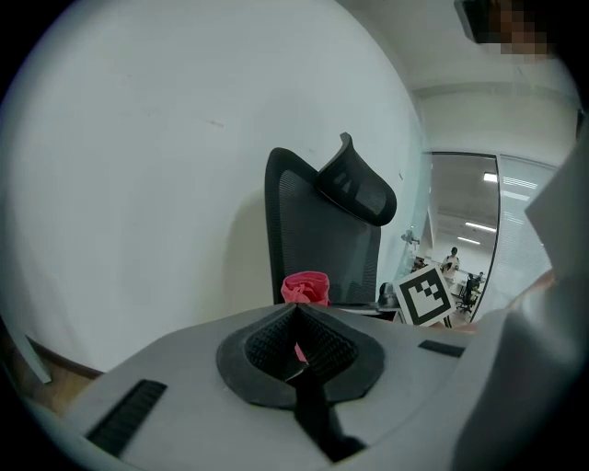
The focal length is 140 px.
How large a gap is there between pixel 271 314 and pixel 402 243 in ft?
4.04

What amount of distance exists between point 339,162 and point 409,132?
1.38m

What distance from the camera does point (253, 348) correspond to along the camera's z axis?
6.1 cm

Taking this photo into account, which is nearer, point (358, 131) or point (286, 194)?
point (286, 194)

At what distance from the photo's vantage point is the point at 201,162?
0.816ft

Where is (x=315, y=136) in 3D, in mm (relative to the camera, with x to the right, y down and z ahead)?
(64, -318, 392)

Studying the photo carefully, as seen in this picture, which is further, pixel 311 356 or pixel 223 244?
pixel 223 244

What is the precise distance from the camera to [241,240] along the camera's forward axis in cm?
33.2

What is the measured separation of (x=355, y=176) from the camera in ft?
1.10

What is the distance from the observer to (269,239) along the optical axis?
0.23m

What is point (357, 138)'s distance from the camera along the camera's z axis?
1.649 ft

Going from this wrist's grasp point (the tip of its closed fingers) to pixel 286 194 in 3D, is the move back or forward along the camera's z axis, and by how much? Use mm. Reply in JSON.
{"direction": "forward", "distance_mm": 164}

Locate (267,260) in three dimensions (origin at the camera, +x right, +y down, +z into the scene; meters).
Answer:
(-0.079, 0.073, 0.379)

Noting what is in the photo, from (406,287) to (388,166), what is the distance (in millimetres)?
864

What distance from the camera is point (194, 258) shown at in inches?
10.90

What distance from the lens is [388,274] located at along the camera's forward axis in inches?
40.09

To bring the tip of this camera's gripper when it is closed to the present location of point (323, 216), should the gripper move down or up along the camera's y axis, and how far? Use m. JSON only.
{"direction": "up", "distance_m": 0.098}

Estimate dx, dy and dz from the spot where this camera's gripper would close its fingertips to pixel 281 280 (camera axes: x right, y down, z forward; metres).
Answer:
(-0.034, 0.028, 0.132)

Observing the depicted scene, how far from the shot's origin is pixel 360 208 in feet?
1.30

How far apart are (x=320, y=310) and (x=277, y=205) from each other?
0.669 feet

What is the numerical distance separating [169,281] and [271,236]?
27.2 cm

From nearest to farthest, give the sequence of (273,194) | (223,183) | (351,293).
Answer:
(273,194) → (223,183) → (351,293)

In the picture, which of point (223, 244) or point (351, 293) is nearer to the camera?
point (223, 244)

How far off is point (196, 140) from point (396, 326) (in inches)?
16.34

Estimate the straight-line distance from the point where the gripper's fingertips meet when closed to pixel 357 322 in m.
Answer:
0.05

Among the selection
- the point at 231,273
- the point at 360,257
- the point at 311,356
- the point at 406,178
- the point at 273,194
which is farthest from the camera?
the point at 406,178

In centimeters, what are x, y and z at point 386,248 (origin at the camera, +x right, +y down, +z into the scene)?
(63.8, 10.0, 87.6)
